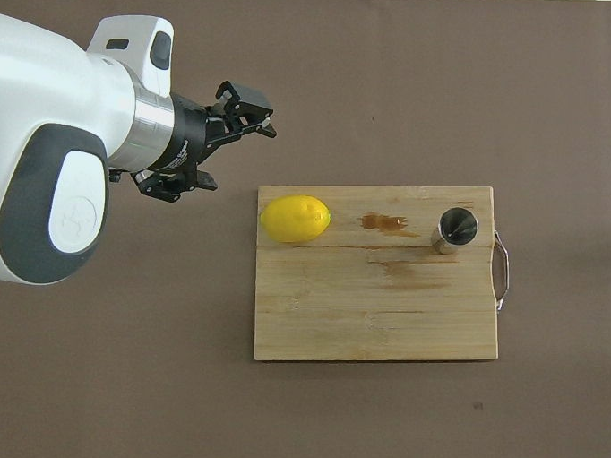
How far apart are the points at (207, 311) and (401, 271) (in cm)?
27.8
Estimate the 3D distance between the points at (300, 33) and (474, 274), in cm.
44.3
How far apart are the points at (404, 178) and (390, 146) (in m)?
0.052
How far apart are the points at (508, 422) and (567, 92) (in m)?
0.488
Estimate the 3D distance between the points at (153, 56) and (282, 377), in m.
0.492
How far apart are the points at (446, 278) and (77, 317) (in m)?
0.516
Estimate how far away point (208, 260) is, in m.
0.875
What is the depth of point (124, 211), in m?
0.881
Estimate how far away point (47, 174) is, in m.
0.403
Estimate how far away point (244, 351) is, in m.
0.853
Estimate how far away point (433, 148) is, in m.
0.897
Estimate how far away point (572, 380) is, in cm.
85.6
